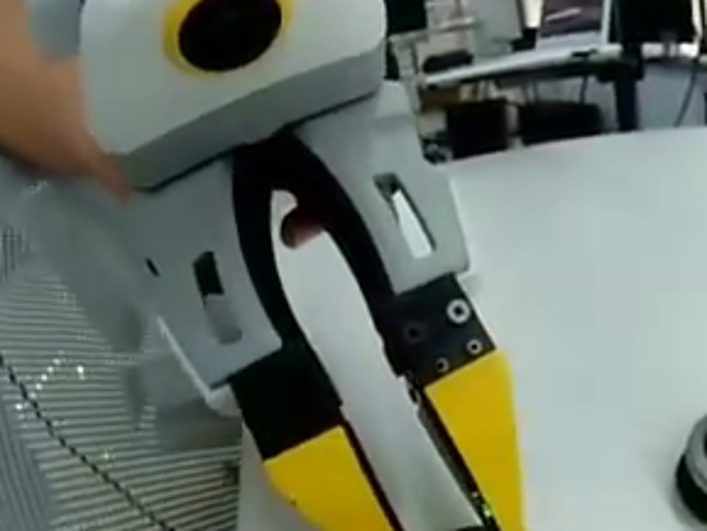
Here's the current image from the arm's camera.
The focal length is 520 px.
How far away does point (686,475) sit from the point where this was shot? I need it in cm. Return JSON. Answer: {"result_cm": 11.9}
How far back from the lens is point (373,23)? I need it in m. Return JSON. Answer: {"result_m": 0.118}
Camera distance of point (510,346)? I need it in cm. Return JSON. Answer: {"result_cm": 22.4}
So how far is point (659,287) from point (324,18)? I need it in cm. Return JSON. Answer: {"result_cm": 22.0}
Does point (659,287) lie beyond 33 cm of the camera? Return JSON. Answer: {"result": false}
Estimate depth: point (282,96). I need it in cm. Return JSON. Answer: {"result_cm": 12.5}
